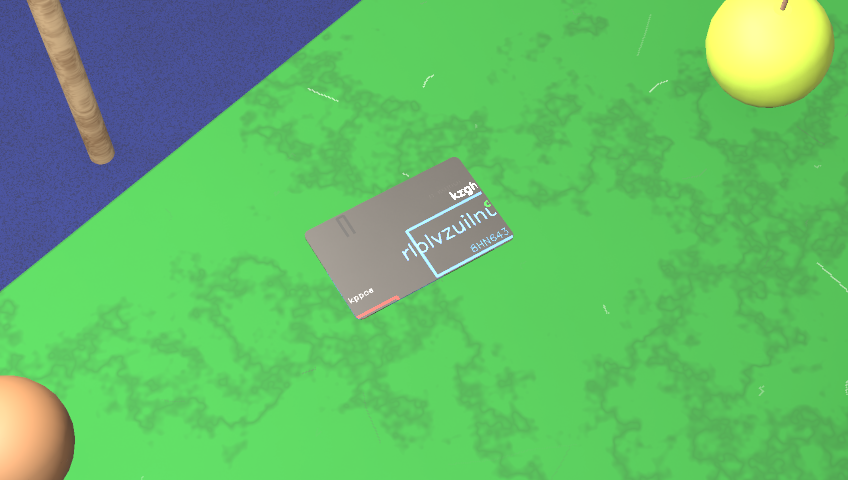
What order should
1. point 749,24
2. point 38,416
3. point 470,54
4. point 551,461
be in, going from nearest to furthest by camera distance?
point 38,416 → point 551,461 → point 749,24 → point 470,54

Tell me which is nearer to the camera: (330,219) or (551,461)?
(551,461)

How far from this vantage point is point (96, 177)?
146.3 cm

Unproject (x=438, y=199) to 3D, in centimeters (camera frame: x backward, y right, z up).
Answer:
(-64.5, 0.7, 2.0)

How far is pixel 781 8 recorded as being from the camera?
63.0cm

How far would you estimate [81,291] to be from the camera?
0.622 meters

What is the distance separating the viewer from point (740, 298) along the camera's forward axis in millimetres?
620

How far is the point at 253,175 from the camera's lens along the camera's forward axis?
0.653m

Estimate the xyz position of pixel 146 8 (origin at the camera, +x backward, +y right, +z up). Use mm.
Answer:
(-1578, -327, 273)

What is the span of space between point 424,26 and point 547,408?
0.220m

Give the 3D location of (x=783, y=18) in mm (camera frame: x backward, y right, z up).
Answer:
(-629, 169, 104)

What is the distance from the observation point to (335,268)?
2.056ft

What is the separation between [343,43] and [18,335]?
219 mm

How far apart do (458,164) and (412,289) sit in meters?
0.072

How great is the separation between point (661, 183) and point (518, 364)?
12.0 centimetres

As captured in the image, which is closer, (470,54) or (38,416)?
(38,416)

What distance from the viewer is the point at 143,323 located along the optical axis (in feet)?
2.013

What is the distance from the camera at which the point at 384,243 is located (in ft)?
2.077

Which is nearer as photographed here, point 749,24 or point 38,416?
point 38,416

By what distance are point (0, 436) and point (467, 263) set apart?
0.223 m

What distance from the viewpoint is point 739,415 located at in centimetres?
59.2

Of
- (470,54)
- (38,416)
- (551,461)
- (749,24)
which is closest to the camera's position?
(38,416)

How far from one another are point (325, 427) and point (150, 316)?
0.099 metres
